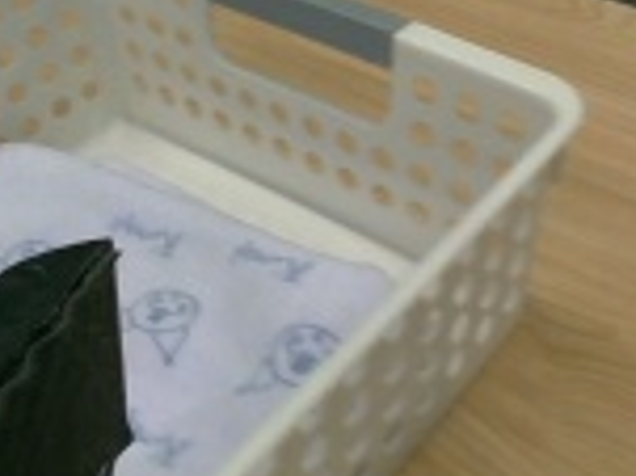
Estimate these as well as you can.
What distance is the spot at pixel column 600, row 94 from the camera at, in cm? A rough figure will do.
37 cm
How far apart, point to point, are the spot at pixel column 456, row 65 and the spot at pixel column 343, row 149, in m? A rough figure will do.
0.06 m
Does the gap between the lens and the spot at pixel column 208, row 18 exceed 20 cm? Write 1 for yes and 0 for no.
1
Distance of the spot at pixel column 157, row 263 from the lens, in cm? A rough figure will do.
28 cm
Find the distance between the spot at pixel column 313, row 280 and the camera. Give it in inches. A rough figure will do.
10 in
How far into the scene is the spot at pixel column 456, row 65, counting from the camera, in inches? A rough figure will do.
10 in
